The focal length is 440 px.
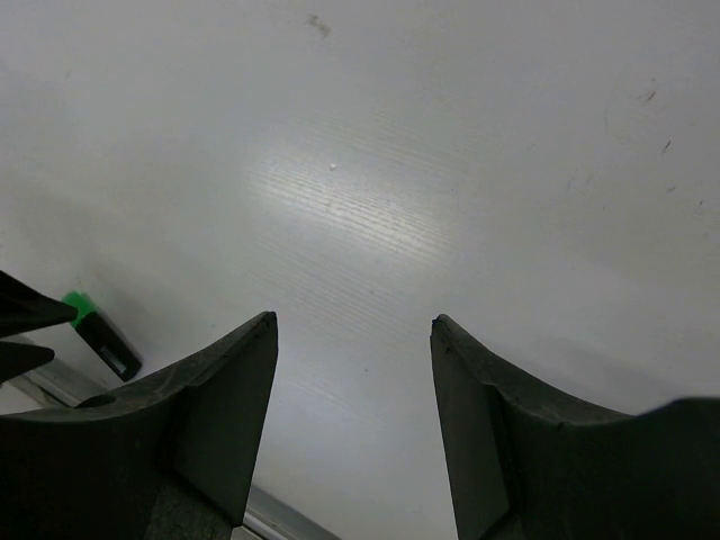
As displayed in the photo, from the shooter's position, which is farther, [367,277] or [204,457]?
[367,277]

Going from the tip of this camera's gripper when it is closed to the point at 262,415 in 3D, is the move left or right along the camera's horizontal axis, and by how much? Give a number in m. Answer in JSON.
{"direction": "left", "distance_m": 0.026}

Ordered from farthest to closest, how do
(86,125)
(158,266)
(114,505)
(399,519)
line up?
(86,125)
(158,266)
(399,519)
(114,505)

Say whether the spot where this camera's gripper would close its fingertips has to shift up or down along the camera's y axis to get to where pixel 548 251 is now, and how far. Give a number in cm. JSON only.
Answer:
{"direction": "up", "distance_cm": 3.0}

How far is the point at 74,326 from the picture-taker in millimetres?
423

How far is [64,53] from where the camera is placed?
1.481ft

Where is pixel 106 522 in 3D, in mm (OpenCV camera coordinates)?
(-36, 35, 60)

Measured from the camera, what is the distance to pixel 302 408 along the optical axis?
36.9cm

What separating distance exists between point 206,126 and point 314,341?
0.718ft

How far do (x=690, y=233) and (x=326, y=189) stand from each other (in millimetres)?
264

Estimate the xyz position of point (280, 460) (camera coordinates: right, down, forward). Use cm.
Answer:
(-7.6, 16.5, 37.4)

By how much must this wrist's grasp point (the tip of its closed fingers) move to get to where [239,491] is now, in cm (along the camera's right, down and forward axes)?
(-2.7, 3.7, -4.0)

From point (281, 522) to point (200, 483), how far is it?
13.48 inches

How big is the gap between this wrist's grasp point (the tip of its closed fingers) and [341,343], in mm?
216

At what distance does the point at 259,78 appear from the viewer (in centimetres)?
38.7

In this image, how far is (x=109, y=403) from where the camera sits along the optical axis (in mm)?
74

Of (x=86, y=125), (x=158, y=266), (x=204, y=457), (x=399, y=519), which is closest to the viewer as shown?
(x=204, y=457)

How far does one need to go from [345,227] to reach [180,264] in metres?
0.164

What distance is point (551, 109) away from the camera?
318 mm

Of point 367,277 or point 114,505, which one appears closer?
point 114,505

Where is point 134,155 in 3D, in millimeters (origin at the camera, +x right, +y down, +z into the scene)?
(-227, -107, 423)

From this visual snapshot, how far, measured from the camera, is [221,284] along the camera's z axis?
1.289 ft

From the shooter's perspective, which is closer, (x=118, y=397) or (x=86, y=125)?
(x=118, y=397)

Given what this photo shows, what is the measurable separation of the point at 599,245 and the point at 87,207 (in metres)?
0.465

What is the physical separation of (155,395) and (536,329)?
288 mm

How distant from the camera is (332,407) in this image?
0.361 meters

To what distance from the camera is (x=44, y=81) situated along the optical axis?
1.503ft
